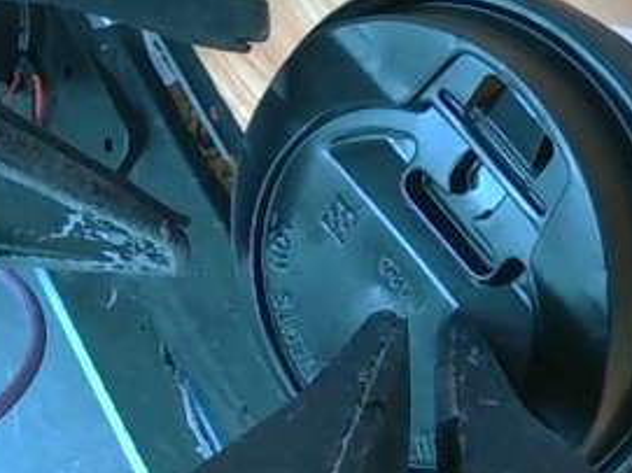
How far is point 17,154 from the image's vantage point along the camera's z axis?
0.500ft

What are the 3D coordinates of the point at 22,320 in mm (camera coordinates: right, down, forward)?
(-139, 40, 508)

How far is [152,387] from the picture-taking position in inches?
16.97

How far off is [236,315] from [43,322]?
4.35 inches

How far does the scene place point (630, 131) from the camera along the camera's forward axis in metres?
0.132

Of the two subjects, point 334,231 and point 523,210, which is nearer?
point 523,210

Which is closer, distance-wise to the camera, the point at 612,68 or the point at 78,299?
the point at 612,68

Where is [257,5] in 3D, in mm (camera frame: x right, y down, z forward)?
(-11, -45, 196)

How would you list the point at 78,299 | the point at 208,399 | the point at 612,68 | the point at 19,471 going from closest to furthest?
the point at 612,68, the point at 208,399, the point at 78,299, the point at 19,471

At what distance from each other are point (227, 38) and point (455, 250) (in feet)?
0.263

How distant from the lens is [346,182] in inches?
6.29

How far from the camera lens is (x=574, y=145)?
128 mm

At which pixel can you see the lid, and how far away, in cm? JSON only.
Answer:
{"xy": [486, 224], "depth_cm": 14.1}

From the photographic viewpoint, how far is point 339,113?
0.160 m

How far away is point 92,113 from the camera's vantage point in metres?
0.432

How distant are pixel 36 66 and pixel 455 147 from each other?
344mm

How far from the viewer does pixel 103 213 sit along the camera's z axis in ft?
0.527

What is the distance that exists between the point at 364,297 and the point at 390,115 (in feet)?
0.098
